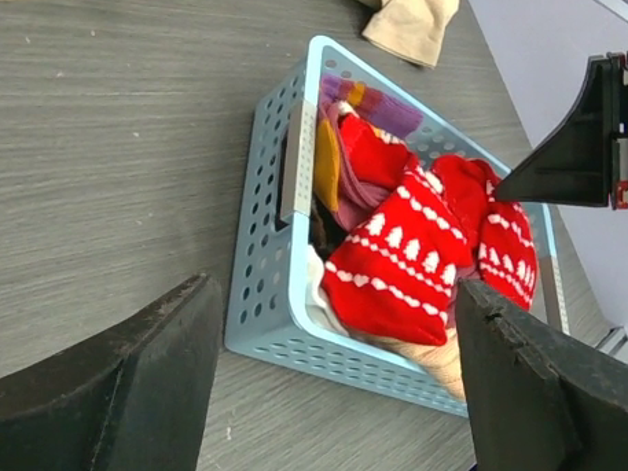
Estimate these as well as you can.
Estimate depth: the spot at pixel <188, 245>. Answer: approx. 37.0 cm
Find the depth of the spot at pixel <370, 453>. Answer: approx. 41.2 cm
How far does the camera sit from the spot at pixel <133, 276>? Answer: approx. 33.9 cm
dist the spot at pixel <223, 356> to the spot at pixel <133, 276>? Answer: approx. 7.1 cm
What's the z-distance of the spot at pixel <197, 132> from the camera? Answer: approx. 40.5 cm
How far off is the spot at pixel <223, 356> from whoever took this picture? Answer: approx. 35.9 cm
